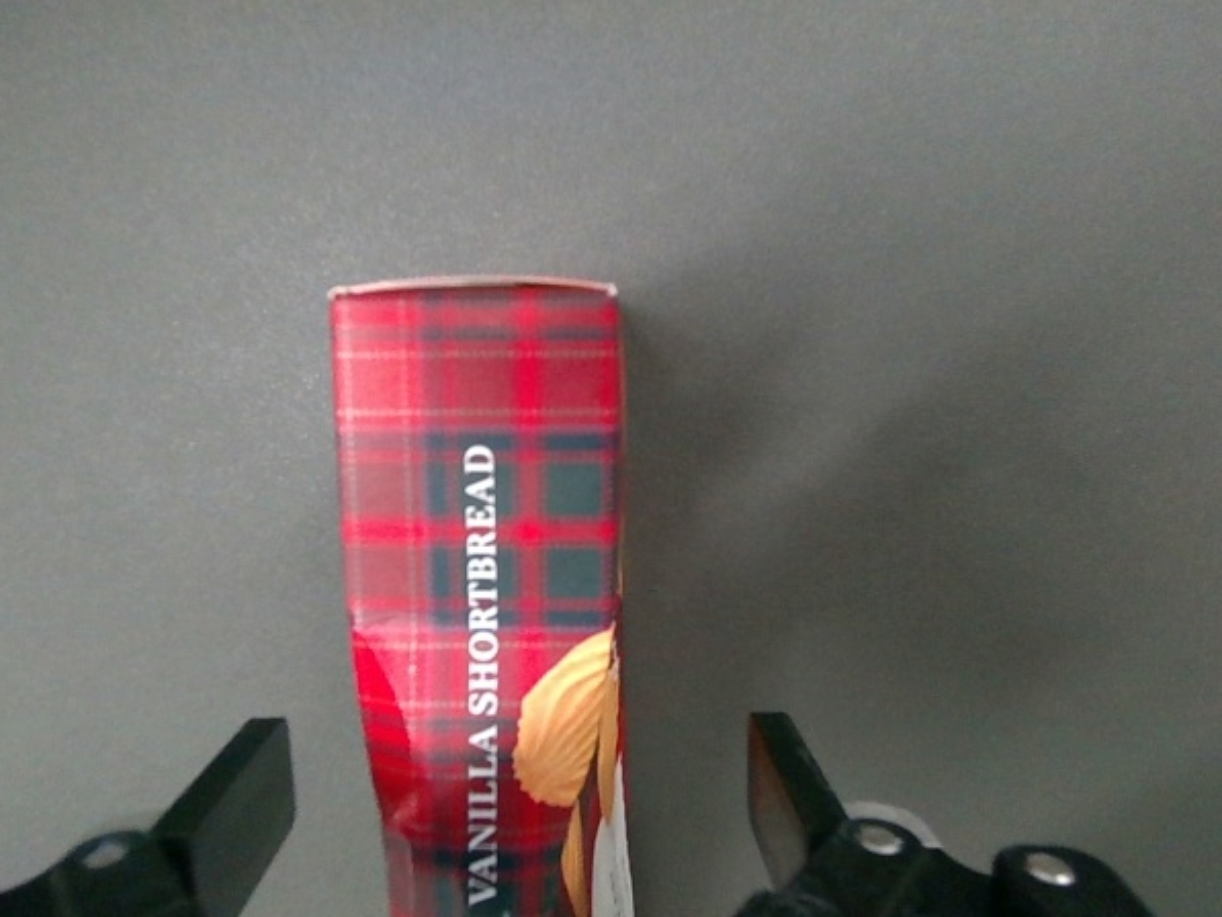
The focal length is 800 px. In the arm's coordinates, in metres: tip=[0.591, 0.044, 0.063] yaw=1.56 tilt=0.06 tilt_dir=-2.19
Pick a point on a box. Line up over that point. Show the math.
Box: at (475, 578)
Where the gripper would land: (514, 721)
Error right in the picture ≈ 0.001 m
Error up in the picture ≈ 0.043 m
Picture right, in the arm's axes = (cos(yaw), sin(yaw)) = (cos(1.56), sin(1.56)) = (0.011, 1.000)
Picture up, in the arm's axes = (-sin(yaw), cos(yaw)) = (-1.000, 0.011)
Move = error right * picture right + error up * picture up = 0.001 * (0.011, 1.000) + 0.043 * (-1.000, 0.011) = (-0.043, 0.001) m
New position = tip + move = (0.591, 0.044) + (-0.043, 0.001) = (0.548, 0.045) m
Length of the move = sqrt((-0.043)^2 + 0.001^2) = 0.043 m
Lined up before the move (within 0.02 m)? 0.043 >= 0.02, so no
